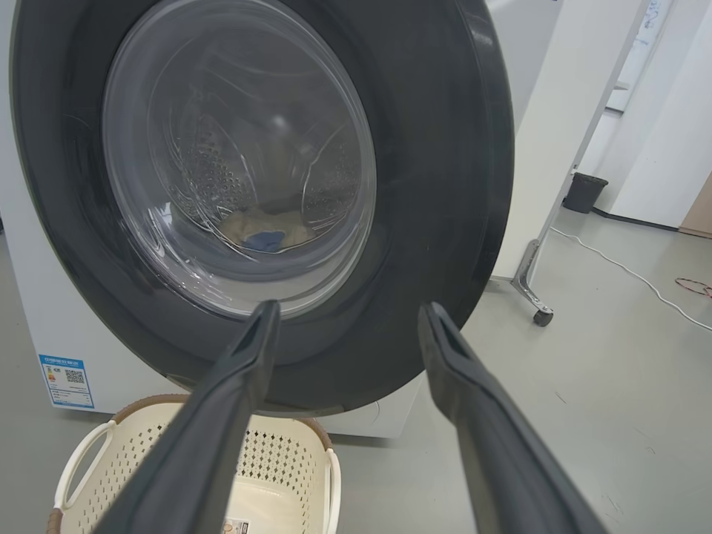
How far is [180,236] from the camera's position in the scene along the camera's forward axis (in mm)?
451

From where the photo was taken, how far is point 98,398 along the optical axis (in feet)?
1.78

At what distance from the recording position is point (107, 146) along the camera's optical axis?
377 millimetres

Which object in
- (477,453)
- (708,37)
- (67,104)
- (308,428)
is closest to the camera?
(477,453)

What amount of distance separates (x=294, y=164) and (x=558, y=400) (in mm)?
832

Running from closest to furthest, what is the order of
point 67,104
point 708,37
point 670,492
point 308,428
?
point 67,104
point 308,428
point 670,492
point 708,37

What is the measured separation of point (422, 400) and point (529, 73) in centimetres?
62.0

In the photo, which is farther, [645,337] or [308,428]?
[645,337]

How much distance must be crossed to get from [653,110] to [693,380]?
2.75 metres

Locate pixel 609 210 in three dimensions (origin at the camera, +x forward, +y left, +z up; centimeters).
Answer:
(317.3, -221.2, 49.5)

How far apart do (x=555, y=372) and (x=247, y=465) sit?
2.680ft

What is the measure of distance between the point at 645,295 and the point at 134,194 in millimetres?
1982

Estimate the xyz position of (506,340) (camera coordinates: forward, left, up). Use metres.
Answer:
(1.058, -0.433, -0.213)

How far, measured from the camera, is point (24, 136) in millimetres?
321

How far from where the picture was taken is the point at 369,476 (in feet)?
1.96

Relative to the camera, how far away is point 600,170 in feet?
10.86

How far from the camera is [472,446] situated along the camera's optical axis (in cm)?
7.1

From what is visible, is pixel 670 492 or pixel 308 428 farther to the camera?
pixel 670 492

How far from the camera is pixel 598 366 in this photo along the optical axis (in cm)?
103.5

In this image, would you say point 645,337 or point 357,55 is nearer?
point 357,55

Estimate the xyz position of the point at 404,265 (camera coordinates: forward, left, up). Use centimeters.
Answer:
(28.3, -3.7, 0.1)

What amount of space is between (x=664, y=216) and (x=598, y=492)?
137.22 inches

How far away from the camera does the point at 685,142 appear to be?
2.87 meters
